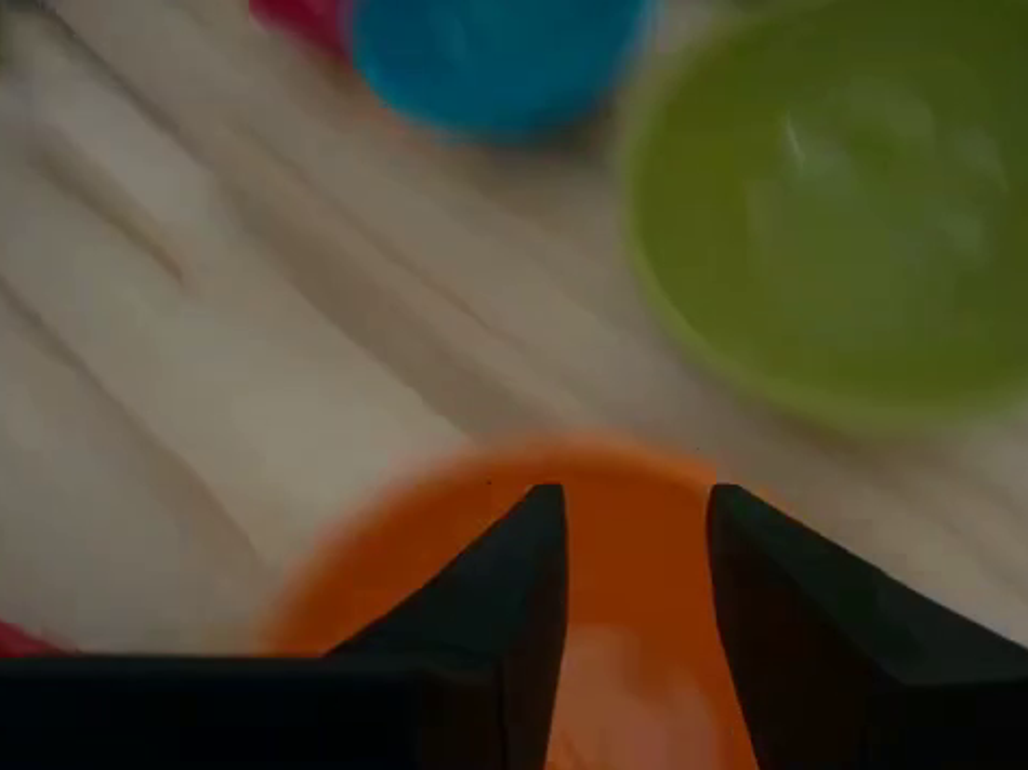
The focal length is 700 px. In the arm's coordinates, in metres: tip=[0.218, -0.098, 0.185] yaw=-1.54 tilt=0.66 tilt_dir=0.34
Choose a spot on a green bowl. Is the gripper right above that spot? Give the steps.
Green bowl: pixel (907, 206)
Where the gripper would land: (698, 558)
Gap right in the image ≈ 0.093 m
Gap up in the image ≈ 0.139 m
Image right, in the arm's axes = (cos(yaw), sin(yaw)) = (cos(-1.54), sin(-1.54)) = (0.031, -1.000)
Image up, in the arm's axes = (-sin(yaw), cos(yaw)) = (1.000, 0.031)
Move = gap right * image right + gap up * image up = 0.093 * (0.031, -1.000) + 0.139 * (1.000, 0.031) = (0.142, -0.089) m
Target = tip + move = (0.218, -0.098) + (0.142, -0.089) = (0.360, -0.187) m
Distance to move = sqrt(0.142^2 + (-0.089)^2) = 0.168 m
Lined up (within 0.02 m)? 0.168 >= 0.02, so no
